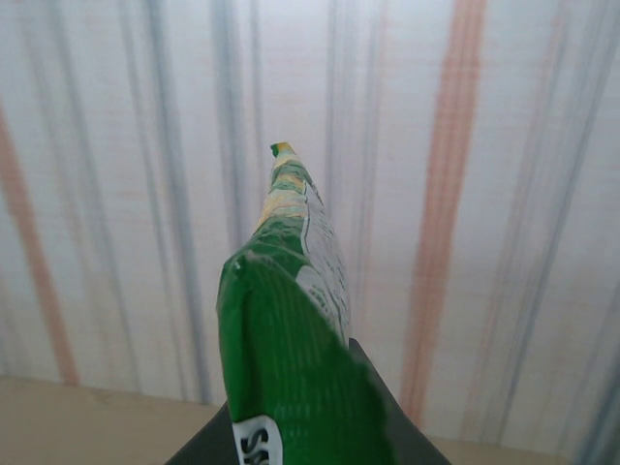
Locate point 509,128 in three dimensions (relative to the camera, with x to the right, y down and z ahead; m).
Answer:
(0.226, -0.114, 0.425)

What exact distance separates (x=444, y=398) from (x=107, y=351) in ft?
1.884

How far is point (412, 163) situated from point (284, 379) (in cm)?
42.3

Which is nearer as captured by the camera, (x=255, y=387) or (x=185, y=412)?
(x=255, y=387)

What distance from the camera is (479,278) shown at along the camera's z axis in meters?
0.502

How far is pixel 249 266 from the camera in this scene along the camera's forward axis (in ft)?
0.241

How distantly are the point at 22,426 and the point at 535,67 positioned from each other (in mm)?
903

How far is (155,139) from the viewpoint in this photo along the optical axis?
1.652 ft

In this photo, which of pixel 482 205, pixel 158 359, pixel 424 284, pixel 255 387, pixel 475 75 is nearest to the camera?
pixel 255 387

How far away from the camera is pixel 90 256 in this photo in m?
0.598

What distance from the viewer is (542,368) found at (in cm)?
53.6

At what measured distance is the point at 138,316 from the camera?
629 mm

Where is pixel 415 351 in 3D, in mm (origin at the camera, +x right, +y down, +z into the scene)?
(159, 179, 562)

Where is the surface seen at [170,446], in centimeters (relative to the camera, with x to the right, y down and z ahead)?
(-21.9, 34.4, 60.3)

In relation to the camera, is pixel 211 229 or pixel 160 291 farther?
pixel 160 291

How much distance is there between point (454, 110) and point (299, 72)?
7.16 inches

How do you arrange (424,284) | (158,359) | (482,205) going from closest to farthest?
(482,205) < (424,284) < (158,359)

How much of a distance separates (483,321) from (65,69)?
2.124ft

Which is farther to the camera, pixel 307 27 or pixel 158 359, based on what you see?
pixel 158 359

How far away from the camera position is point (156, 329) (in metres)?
0.633

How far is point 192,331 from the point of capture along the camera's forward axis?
0.621 m

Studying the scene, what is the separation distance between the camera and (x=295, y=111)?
45.8 cm

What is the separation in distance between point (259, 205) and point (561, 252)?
0.388 m
